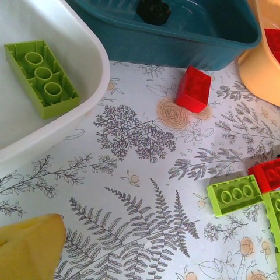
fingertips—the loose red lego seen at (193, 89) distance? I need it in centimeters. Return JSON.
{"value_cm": 19.3}
